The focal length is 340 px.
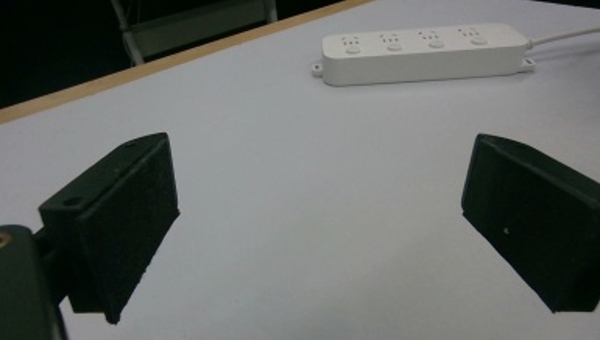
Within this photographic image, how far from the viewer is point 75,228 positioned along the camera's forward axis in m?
0.06

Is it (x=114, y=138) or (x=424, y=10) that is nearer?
(x=114, y=138)

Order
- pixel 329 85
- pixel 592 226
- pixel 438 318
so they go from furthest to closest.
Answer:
pixel 329 85
pixel 438 318
pixel 592 226

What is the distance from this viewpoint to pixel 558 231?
7.1cm

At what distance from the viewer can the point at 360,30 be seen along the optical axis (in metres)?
0.49

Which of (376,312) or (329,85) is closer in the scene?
(376,312)

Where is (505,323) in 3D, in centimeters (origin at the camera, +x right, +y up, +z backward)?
(9.9, -7.4, -16.3)

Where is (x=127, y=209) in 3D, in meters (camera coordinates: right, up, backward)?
(-0.038, -0.009, -0.073)

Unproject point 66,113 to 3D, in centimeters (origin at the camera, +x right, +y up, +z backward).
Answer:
(-26.1, 6.4, -37.1)

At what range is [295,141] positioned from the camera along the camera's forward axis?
29.2 centimetres

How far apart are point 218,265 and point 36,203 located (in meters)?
0.17

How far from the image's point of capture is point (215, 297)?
0.614 ft

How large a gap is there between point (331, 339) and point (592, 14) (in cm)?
56.4

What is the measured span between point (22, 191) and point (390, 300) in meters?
0.29

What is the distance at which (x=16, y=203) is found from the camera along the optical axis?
0.856 ft

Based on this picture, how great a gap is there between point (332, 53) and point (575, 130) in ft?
0.73

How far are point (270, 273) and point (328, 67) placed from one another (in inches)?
9.19

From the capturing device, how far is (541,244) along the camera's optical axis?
3.00 inches

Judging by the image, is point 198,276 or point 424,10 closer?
point 198,276

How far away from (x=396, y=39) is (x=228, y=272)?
0.976 feet

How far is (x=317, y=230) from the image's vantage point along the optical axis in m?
0.22

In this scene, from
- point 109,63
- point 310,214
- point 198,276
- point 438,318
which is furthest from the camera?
point 109,63

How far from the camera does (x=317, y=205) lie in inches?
9.19
